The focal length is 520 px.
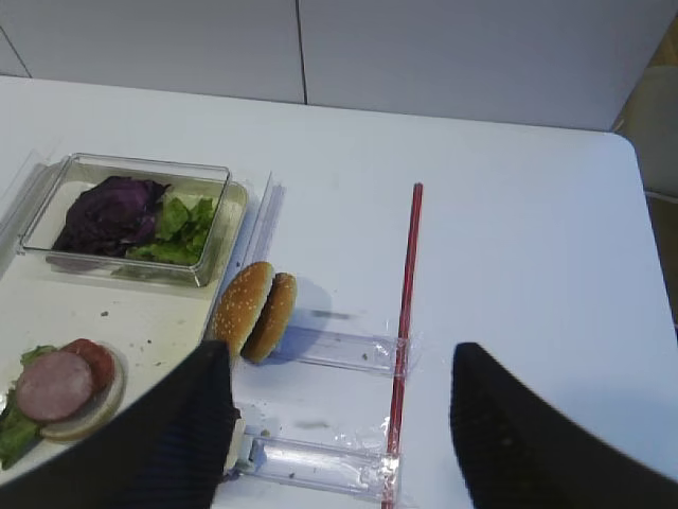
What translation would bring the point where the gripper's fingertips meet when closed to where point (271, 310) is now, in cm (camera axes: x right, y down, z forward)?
(-6.0, 2.8, 32.2)

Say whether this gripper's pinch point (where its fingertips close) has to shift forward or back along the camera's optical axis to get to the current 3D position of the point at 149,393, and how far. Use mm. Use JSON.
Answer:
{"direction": "back", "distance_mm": 26}

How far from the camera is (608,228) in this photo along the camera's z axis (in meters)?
0.59

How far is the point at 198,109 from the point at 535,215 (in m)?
0.46

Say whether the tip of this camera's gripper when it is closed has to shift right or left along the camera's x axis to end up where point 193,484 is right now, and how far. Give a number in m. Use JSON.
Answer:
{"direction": "left", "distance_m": 0.027}

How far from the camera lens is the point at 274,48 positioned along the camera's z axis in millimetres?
645

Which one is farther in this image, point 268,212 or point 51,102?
point 51,102

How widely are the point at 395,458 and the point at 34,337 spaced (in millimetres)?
373

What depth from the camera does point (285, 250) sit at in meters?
0.58

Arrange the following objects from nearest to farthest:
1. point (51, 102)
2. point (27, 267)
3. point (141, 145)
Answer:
1. point (27, 267)
2. point (141, 145)
3. point (51, 102)

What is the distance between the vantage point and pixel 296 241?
0.59 meters

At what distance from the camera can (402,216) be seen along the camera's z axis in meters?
0.60

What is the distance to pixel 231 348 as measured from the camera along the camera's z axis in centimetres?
42.7

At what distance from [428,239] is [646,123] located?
0.80 m

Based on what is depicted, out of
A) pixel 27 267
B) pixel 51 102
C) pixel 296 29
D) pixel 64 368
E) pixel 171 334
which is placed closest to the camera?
pixel 64 368

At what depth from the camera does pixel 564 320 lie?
528 millimetres

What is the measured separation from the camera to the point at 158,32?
0.65 metres

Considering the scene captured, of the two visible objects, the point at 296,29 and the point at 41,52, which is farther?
the point at 41,52

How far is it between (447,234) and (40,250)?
17.08 inches

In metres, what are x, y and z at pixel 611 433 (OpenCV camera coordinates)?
(0.241, 0.174, 0.466)

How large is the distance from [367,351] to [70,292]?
1.047 ft

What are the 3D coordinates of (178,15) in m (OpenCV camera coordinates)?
(-0.197, -0.268, 0.628)

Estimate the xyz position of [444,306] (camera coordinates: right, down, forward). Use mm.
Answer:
(107, 71, 539)

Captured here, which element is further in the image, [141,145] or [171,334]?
[141,145]

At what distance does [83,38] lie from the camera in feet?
2.23

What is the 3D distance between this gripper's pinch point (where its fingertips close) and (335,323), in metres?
0.41

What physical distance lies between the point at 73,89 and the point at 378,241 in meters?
0.49
